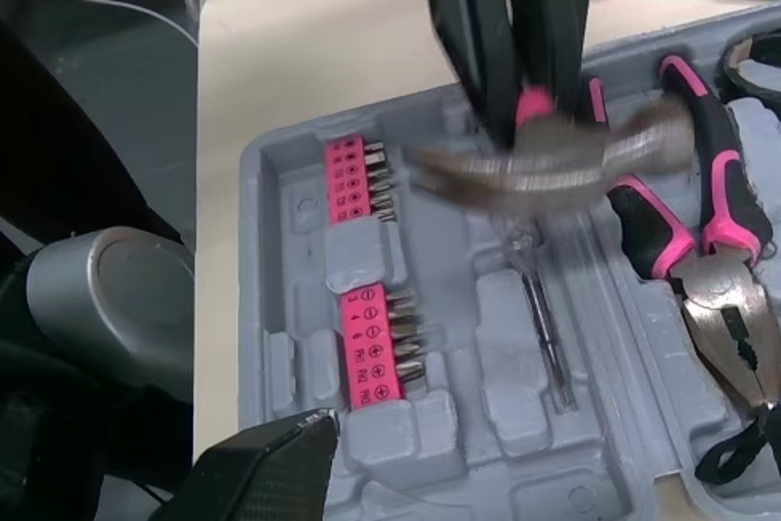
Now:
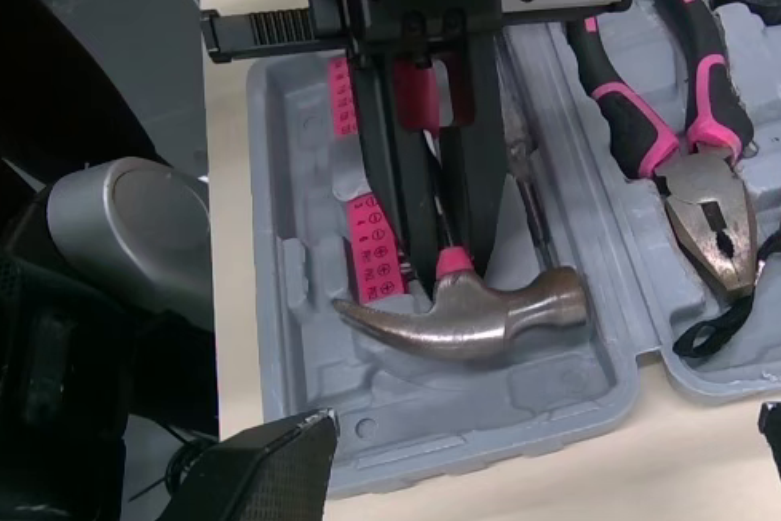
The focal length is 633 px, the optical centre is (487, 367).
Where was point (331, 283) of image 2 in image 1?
[321, 384]
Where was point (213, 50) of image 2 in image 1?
moved
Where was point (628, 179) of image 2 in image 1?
[642, 280]
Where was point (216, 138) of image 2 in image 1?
[206, 217]
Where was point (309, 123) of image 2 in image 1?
[304, 207]
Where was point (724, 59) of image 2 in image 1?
[739, 156]
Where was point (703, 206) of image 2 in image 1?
[722, 312]
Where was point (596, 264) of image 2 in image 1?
[609, 373]
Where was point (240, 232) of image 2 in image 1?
[226, 320]
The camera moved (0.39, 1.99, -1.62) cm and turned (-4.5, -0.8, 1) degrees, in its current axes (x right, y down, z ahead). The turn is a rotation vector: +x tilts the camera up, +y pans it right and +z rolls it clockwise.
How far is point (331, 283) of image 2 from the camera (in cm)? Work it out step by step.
Same point in image 1: (321, 384)
Lens distortion: small
With the camera's turn undone = (321, 384) rotated by (4.5, 0.8, -1) degrees = (330, 337)
Shift in y = 337 − 283 = 54 px
Pixels from centre = 337 − 367 = -30 px
Depth = (focal length × move down − pixels from centre × move ahead) / shift = (633 × 1.99 − (-30) × (-1.62)) / 54 = (1259.67 − 48.6) / 54 = 1211.07 / 54 = 22.4 cm
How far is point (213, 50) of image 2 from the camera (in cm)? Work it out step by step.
Same point in image 1: it moved, so can't triangulate
Depth ≈ 17.0 cm
